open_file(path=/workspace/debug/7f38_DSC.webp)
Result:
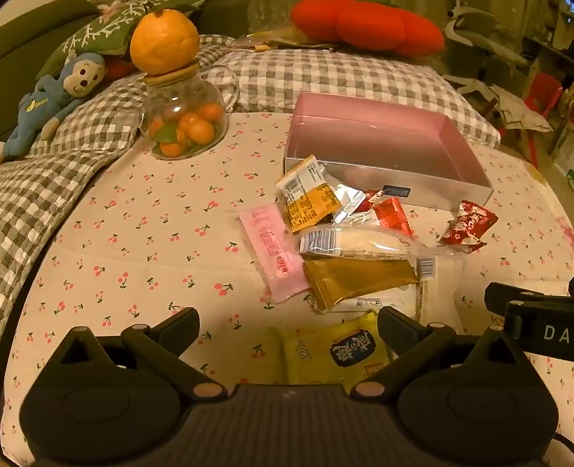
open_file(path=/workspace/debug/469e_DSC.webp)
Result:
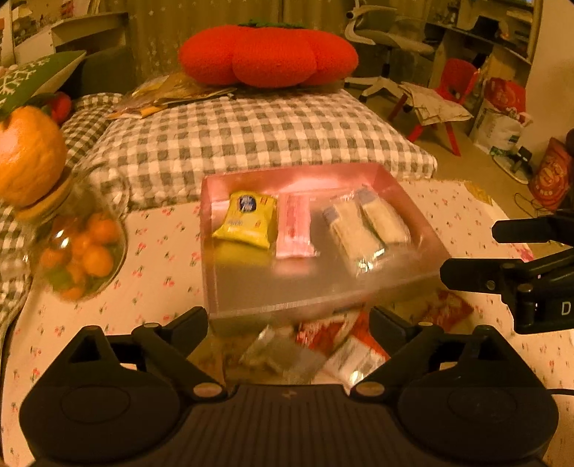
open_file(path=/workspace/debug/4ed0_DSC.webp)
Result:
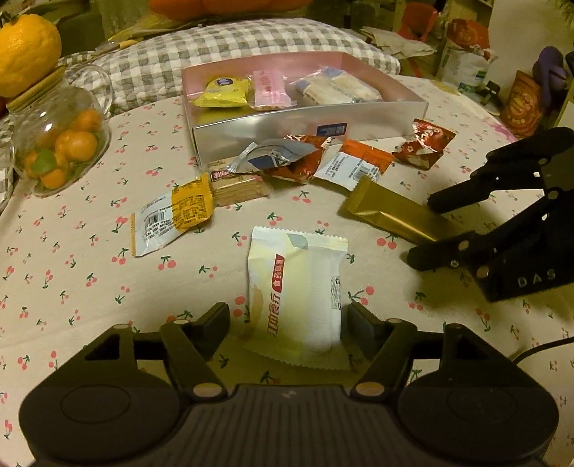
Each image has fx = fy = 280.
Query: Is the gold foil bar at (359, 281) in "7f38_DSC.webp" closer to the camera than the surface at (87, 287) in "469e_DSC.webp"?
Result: yep
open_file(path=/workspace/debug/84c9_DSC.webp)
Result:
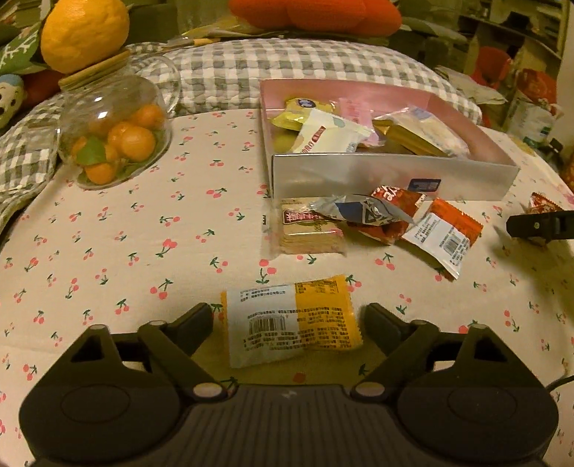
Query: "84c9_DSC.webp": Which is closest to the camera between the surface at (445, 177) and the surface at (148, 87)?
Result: the surface at (445, 177)
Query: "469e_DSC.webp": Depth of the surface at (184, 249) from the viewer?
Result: ~313 mm
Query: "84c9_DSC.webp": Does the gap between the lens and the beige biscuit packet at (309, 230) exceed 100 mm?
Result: yep
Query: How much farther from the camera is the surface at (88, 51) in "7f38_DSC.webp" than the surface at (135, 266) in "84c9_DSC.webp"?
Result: 219 mm
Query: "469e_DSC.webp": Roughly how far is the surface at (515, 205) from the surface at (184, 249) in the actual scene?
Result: ~1395 mm
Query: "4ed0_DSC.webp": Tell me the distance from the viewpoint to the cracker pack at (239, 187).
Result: ~207 mm
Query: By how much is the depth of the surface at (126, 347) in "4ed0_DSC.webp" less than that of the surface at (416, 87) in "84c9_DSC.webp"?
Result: 286 mm
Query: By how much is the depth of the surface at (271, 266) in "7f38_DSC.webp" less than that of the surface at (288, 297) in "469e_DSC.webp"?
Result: 48 mm
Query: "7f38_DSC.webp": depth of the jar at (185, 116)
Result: ~350 mm
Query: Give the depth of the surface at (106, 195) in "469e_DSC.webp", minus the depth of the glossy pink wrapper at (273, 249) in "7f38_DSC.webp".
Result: 86 mm
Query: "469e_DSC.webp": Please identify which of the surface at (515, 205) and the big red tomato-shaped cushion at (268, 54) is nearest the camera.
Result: the big red tomato-shaped cushion at (268, 54)
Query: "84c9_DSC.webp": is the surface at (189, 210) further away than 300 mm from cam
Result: nope
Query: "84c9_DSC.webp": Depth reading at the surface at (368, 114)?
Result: ~271 mm
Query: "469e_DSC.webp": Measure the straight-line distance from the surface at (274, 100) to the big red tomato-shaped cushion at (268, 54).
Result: ~90 mm
